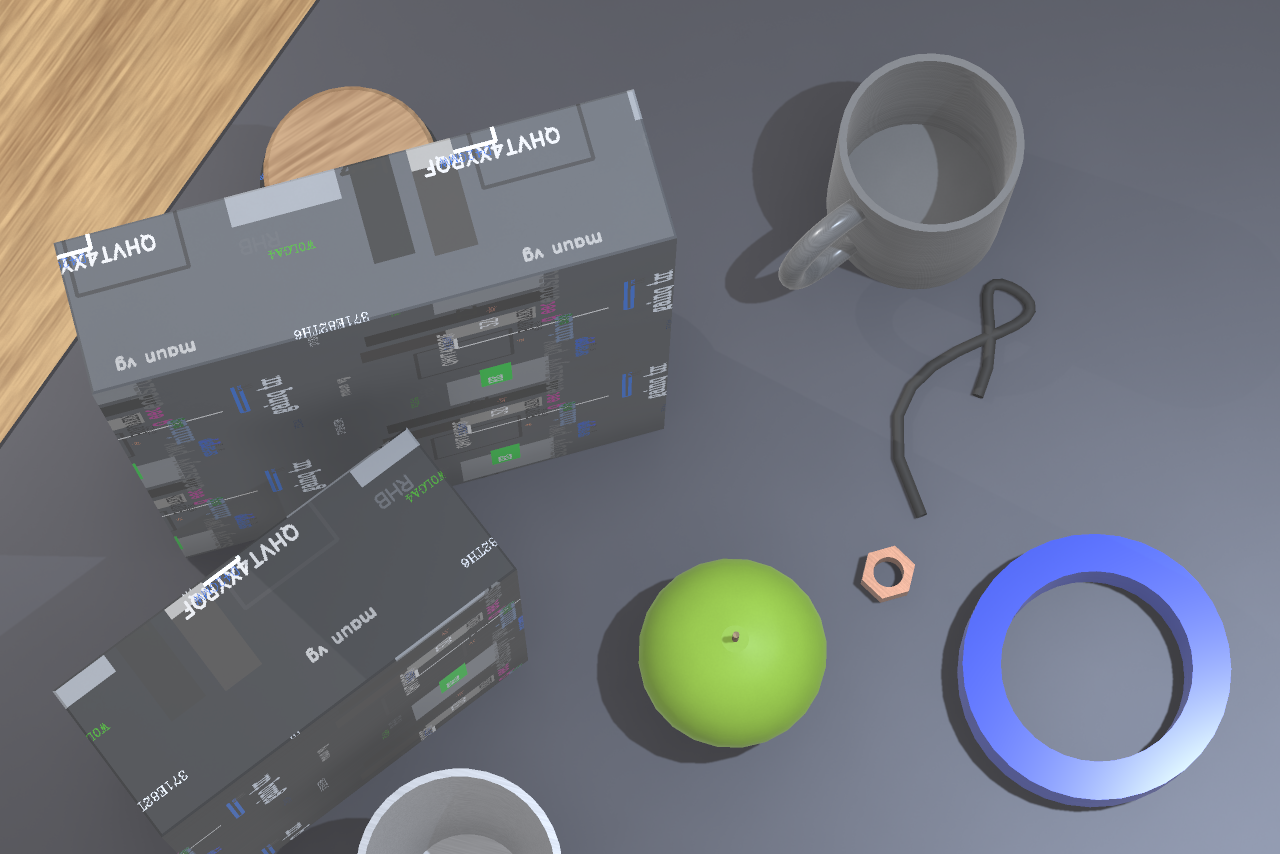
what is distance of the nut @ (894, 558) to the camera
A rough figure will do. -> 1.6 meters
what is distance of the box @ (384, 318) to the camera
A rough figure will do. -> 1.3 meters
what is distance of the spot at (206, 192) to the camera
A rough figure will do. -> 1.6 meters
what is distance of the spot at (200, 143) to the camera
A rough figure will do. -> 2.5 meters
